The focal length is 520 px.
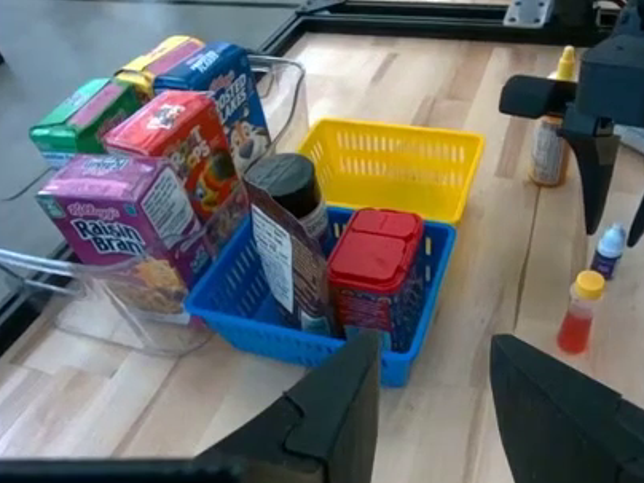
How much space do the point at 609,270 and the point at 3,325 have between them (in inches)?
17.77

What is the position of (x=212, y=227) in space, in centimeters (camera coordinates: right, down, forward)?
(-8.1, -1.0, 40.6)

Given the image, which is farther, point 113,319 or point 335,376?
point 113,319

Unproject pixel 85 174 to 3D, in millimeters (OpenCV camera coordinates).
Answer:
(-137, -39, 324)

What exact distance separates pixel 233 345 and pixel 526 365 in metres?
0.304

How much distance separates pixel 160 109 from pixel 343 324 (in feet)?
0.639

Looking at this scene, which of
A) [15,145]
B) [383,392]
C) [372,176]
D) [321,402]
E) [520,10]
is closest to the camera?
[321,402]

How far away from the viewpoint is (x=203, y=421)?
338 mm

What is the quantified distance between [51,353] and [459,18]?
616 mm

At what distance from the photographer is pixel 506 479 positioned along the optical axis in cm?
27.4

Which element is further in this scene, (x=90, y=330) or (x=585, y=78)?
(x=90, y=330)

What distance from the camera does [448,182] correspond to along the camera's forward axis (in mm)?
450

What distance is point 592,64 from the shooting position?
10.26 inches

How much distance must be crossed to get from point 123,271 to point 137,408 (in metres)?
0.091

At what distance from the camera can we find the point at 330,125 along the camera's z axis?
46.5 centimetres

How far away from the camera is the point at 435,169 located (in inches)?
17.70

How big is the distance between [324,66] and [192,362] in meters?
0.442

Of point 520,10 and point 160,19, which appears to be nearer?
point 520,10

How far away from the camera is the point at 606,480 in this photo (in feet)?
0.183

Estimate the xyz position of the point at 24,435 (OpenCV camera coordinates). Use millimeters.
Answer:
(-191, 127, 355)

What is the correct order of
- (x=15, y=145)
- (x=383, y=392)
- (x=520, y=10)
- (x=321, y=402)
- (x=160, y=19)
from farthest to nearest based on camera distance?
(x=160, y=19) > (x=15, y=145) > (x=520, y=10) > (x=383, y=392) > (x=321, y=402)

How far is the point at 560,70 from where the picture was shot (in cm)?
38.5

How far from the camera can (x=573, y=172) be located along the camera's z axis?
450mm
